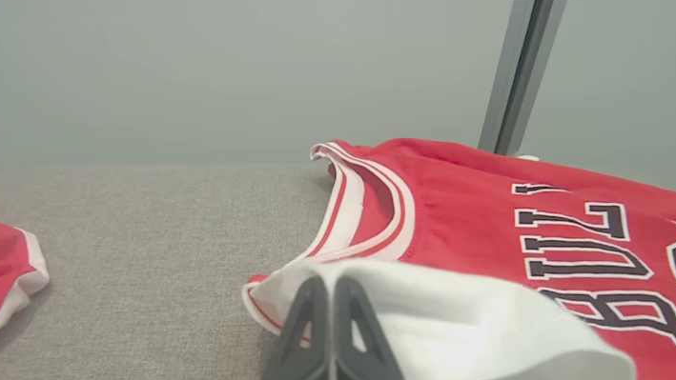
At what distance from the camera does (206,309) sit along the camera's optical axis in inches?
8.84

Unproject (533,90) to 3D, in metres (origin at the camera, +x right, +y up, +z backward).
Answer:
(0.274, 0.139, -0.681)

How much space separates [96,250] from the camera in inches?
10.48

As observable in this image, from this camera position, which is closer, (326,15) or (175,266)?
(175,266)

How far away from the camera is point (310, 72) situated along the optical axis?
0.63 meters

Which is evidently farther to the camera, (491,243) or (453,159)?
(453,159)

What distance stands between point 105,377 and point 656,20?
0.76 meters

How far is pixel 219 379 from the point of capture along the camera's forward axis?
0.19 m

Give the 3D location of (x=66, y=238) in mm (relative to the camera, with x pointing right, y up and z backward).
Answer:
(-164, -29, -277)

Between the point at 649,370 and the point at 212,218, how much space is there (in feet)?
0.82

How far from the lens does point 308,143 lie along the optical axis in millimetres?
669

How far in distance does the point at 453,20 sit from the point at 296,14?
0.20 metres

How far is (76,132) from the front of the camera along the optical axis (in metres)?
0.63

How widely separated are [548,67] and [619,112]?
5.63 inches

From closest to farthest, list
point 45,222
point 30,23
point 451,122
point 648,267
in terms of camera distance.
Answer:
point 648,267
point 45,222
point 30,23
point 451,122

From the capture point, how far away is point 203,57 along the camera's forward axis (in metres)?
0.60

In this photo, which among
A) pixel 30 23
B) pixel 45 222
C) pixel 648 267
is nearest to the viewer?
pixel 648 267

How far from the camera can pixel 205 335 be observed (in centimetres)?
21.0

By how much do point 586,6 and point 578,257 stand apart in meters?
0.51

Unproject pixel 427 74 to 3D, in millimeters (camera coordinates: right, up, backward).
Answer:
(117, 150, -645)

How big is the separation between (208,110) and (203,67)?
0.06 m

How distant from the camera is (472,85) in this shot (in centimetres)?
66.1

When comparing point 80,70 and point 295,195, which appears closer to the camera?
point 295,195
